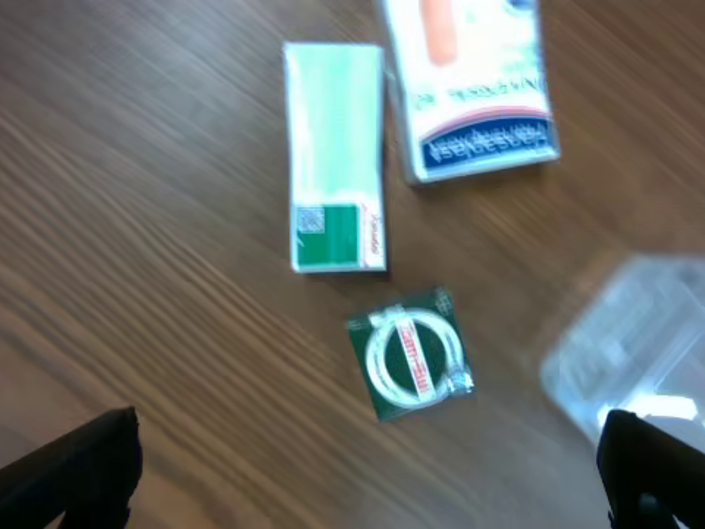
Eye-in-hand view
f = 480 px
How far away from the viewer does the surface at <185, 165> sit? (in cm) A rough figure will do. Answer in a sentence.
Seen from the camera, the surface at <185, 165> lies at a depth of 28 cm.
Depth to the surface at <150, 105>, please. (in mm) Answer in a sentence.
Looking through the camera, the surface at <150, 105> is about 277 mm away.
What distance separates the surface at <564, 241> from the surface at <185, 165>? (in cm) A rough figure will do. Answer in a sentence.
The 3D distance between the surface at <564, 241> and the surface at <185, 165> comes to 24 cm.
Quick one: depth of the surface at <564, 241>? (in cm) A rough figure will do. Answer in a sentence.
The range from the camera to the surface at <564, 241> is 30 cm.
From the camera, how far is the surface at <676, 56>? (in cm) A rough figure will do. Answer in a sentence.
In camera coordinates, the surface at <676, 56> has a depth of 29 cm.
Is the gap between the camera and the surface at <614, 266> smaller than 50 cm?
yep
